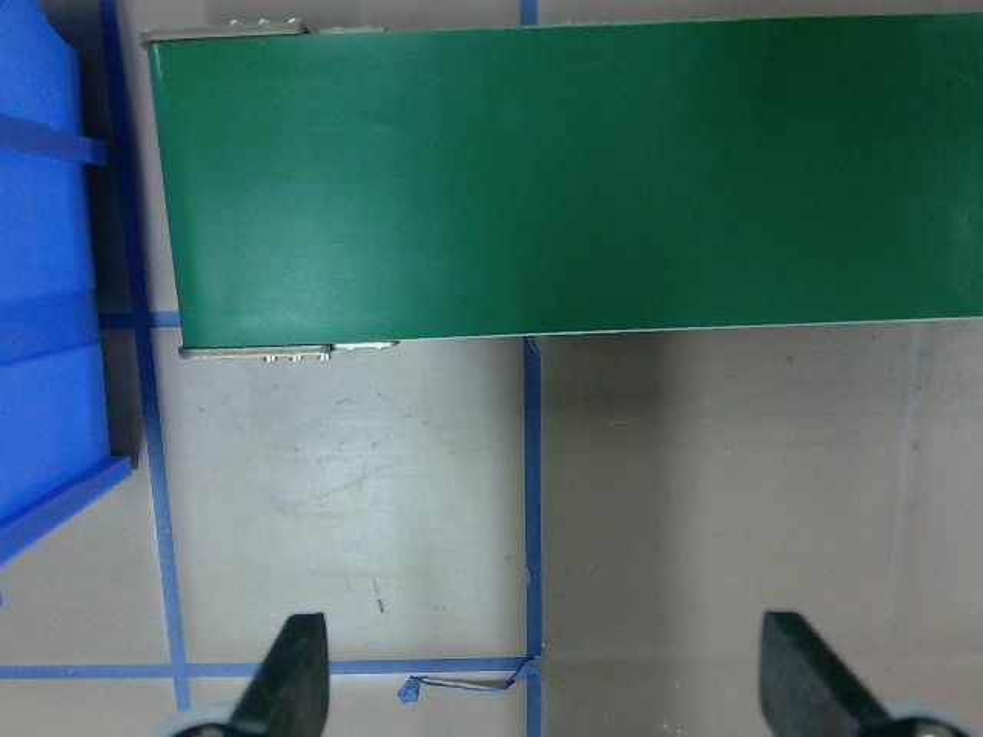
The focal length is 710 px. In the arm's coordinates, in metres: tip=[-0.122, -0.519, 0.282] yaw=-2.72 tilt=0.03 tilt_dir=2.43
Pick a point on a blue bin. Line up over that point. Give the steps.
Blue bin: pixel (59, 467)
Spot straight below the gripper: (513, 399)
Error right in the image ≈ -0.251 m
Error up in the image ≈ -0.022 m
Image right, in the arm's axes = (cos(yaw), sin(yaw)) = (cos(-2.72), sin(-2.72)) = (-0.912, -0.409)
Image up, in the arm's axes = (-sin(yaw), cos(yaw)) = (0.409, -0.912)
Move = error right * image right + error up * image up = -0.251 * (-0.912, -0.409) + (-0.022) * (0.409, -0.912) = (0.220, 0.123) m
New position = tip + move = (-0.122, -0.519) + (0.220, 0.123) = (0.098, -0.396) m
Distance to move = sqrt(0.220^2 + 0.123^2) = 0.252 m
Lined up already (within 0.02 m)? 0.252 >= 0.02, so no
